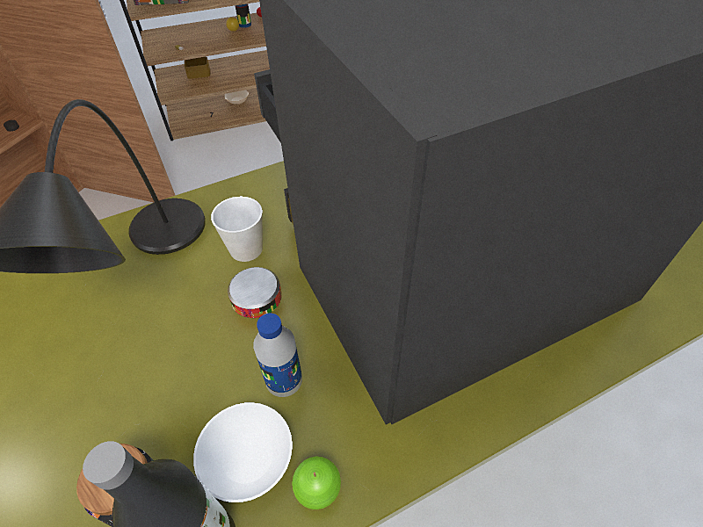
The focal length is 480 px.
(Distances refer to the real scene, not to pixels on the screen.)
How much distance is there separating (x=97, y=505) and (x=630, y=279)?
0.735 metres

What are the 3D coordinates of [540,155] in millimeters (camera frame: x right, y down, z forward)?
(146, -84, 374)

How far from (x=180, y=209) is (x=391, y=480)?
619 mm

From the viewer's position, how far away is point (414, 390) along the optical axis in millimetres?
620

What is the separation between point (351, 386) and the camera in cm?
71.4

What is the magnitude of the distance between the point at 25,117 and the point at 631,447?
227.4cm

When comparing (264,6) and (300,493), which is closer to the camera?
(264,6)

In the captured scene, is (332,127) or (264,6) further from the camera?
(264,6)

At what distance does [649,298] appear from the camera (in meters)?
0.807

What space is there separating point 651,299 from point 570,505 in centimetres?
70.7

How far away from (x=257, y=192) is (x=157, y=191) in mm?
1087

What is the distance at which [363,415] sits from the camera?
686mm

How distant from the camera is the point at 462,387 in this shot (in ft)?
2.309

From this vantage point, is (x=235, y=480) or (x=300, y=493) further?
(x=235, y=480)

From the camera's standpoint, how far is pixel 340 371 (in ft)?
2.392

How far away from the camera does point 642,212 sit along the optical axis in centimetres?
54.5

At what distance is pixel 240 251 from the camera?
84.0 centimetres

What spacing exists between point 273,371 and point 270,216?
0.383 m

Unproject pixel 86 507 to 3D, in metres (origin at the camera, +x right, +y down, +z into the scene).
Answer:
(-0.281, 0.259, 0.514)

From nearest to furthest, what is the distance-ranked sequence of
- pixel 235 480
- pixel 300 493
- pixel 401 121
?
pixel 401 121, pixel 300 493, pixel 235 480

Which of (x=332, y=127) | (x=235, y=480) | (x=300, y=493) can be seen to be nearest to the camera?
(x=332, y=127)

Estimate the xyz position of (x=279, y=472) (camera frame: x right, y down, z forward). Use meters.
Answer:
(-0.092, 0.266, 0.616)

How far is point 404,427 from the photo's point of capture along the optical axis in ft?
2.213
